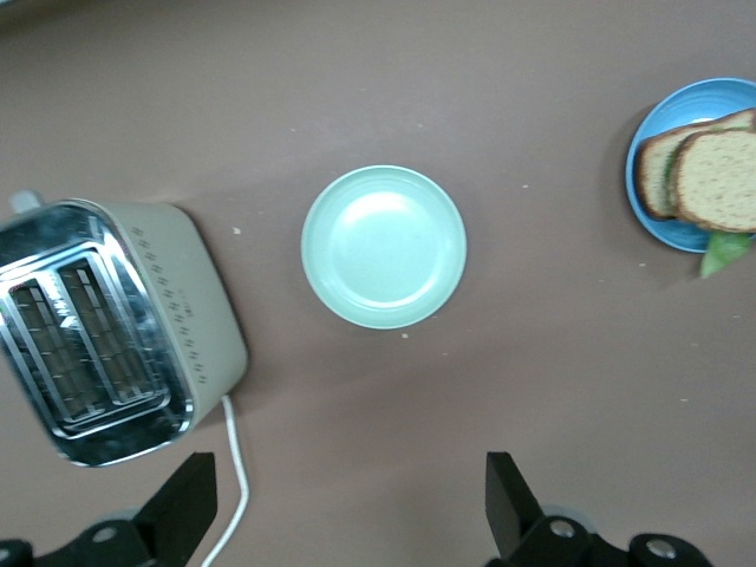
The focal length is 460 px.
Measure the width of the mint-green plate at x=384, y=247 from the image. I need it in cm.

20.2 cm.

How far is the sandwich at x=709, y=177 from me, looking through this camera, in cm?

49.4 cm.

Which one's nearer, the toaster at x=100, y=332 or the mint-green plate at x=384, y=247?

The toaster.

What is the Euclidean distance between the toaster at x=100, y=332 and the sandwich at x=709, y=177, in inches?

25.5 in.

